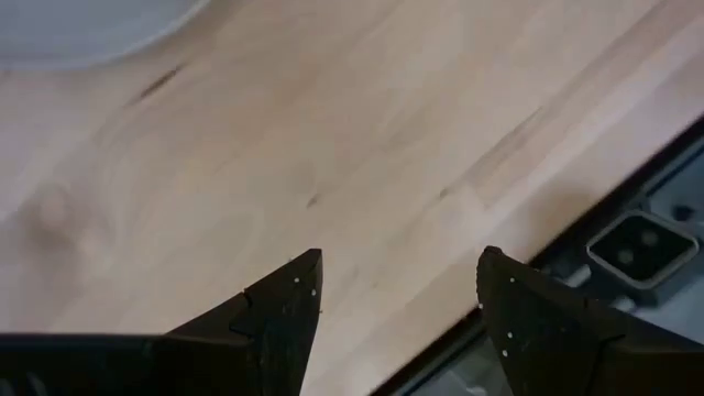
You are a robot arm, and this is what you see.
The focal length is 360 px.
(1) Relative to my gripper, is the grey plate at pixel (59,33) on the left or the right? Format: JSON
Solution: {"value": "left"}
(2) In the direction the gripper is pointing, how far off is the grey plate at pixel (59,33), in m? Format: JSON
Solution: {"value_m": 0.045}
